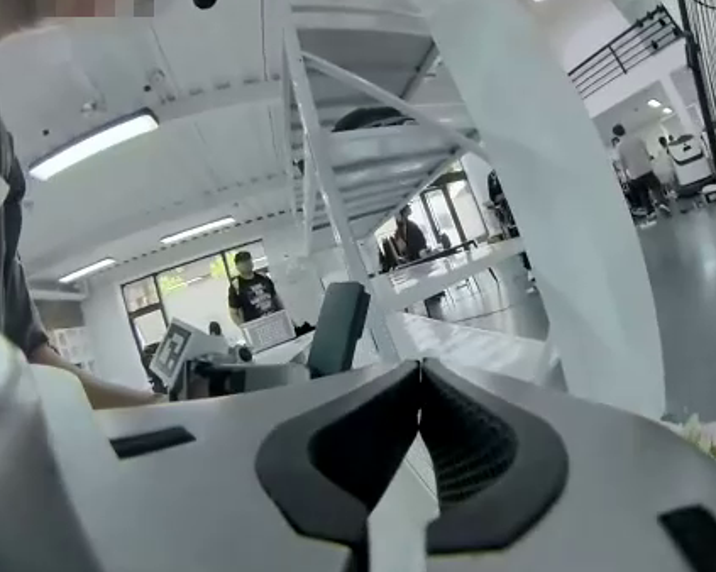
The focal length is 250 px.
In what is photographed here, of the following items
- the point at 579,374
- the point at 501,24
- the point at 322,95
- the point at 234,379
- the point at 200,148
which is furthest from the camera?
the point at 200,148

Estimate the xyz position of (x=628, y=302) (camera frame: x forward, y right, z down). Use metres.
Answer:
(0.402, 0.633, 0.073)

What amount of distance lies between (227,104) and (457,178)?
4674mm

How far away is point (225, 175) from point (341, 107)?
2847 mm

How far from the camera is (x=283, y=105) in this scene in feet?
2.955

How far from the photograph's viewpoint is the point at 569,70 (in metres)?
2.852

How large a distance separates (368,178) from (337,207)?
1.679 ft

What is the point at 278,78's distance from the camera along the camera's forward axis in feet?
5.941

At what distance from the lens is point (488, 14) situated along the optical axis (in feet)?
1.177

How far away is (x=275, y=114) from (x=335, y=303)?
286.6 centimetres

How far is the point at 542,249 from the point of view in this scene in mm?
527

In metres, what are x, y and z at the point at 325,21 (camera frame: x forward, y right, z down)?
(0.561, -0.161, -0.806)

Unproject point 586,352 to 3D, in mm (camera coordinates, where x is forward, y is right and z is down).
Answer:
(496, 570, 205)

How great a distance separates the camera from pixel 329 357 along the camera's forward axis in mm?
218

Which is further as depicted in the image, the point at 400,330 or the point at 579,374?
the point at 400,330

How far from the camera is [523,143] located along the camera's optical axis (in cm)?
45.4

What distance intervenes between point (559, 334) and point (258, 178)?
4081 mm

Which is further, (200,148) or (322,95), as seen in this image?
(200,148)

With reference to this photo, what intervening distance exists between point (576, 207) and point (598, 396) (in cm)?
53.6

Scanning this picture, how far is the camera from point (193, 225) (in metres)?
3.889

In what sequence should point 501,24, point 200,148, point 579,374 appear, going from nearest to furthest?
point 501,24 < point 579,374 < point 200,148

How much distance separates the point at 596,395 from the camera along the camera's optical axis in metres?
0.498

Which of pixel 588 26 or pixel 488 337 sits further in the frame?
pixel 588 26
